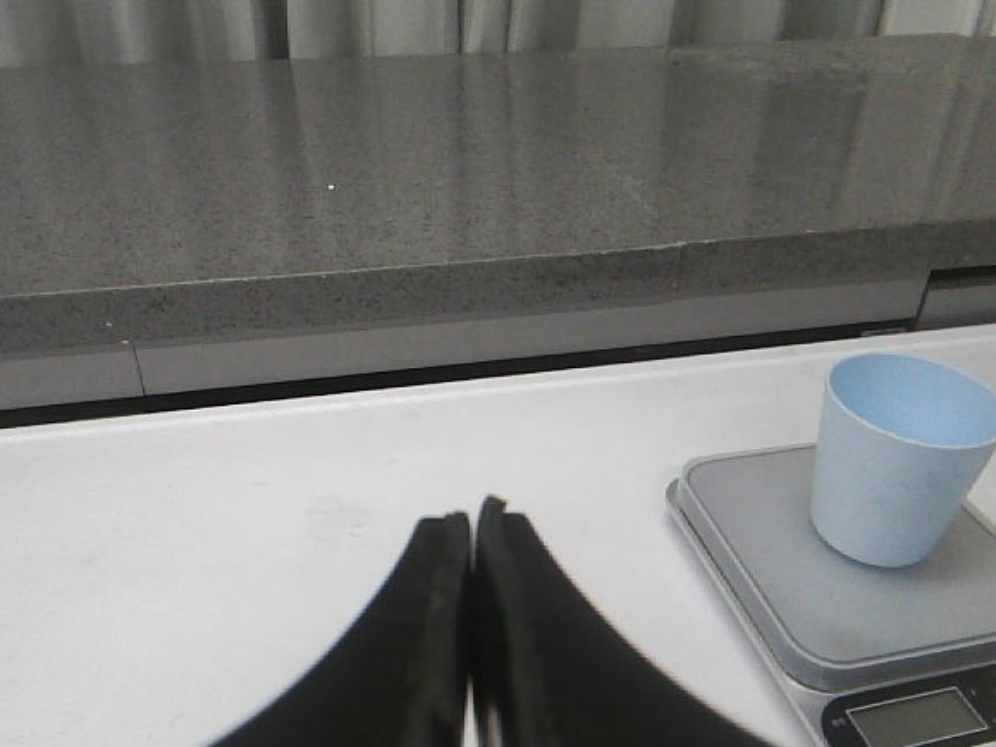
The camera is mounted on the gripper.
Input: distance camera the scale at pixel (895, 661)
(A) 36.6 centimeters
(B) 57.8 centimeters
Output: (A) 36.6 centimeters
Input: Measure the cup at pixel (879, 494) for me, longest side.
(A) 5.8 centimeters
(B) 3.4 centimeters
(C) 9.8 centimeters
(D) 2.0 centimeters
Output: (C) 9.8 centimeters
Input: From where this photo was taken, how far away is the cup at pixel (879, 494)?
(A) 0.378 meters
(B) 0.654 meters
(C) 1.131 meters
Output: (A) 0.378 meters
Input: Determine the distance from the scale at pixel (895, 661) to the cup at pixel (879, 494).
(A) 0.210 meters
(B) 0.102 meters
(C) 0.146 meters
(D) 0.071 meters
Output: (D) 0.071 meters
